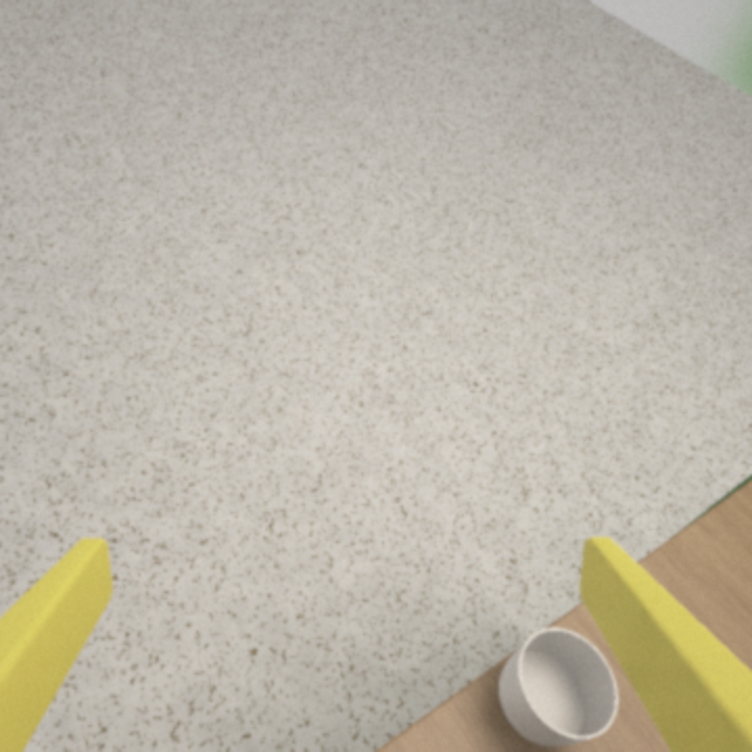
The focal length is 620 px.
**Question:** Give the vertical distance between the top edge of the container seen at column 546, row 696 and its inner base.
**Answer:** around 4.0 centimetres

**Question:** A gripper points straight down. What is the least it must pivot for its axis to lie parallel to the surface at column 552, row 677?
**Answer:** around 90 deg

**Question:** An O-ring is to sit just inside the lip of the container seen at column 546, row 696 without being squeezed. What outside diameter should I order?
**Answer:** around 6.9 centimetres

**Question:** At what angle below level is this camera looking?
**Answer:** around 48 deg

